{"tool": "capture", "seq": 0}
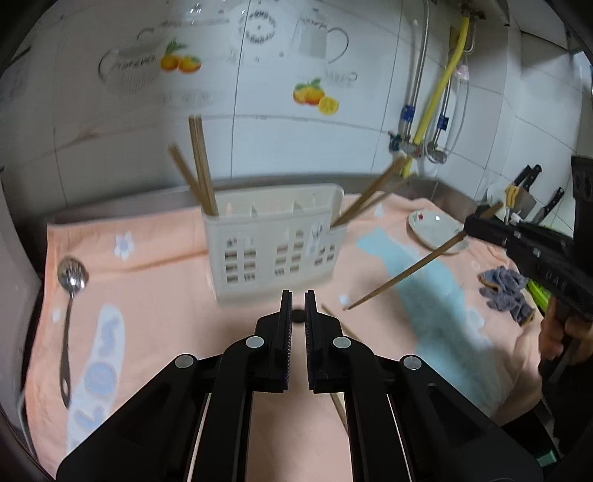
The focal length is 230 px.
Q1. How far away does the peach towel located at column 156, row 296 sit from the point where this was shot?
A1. 284 millimeters.

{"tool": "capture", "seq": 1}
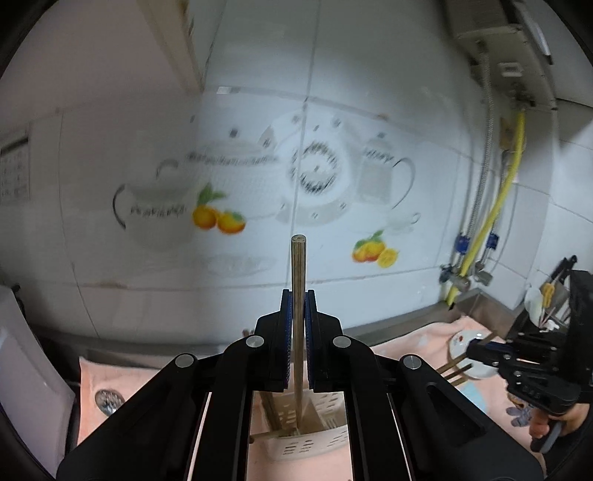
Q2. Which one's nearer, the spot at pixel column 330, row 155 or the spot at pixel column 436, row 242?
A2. The spot at pixel column 330, row 155.

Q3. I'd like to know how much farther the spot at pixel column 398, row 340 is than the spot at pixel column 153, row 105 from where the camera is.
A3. 243 millimeters.

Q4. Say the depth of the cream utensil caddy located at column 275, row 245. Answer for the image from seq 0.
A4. 265 millimeters.

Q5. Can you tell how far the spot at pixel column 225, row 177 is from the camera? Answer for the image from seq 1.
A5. 245 millimeters.

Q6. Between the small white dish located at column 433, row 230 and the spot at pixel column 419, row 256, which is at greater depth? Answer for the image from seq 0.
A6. The small white dish located at column 433, row 230.

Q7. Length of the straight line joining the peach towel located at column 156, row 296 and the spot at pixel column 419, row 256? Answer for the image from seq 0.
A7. 523 millimeters.

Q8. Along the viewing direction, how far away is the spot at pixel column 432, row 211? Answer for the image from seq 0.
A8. 592 millimeters.

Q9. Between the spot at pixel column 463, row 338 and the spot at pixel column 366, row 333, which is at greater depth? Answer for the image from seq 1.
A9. The spot at pixel column 463, row 338.

